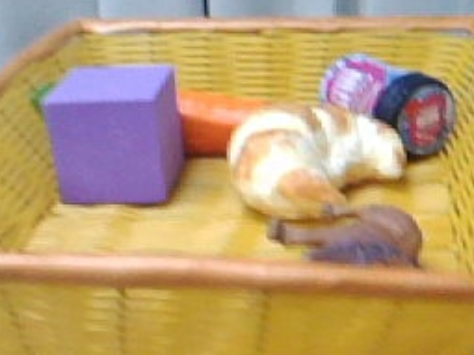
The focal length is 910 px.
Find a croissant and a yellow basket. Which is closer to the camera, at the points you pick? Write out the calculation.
Croissant: pixel (292, 153), depth ≈ 45.4 cm
Yellow basket: pixel (86, 276), depth ≈ 27.5 cm
Compare the depths: 27.5 < 45.4
Answer: yellow basket
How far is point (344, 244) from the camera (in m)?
0.35
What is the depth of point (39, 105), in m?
0.53
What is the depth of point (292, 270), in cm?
27.0
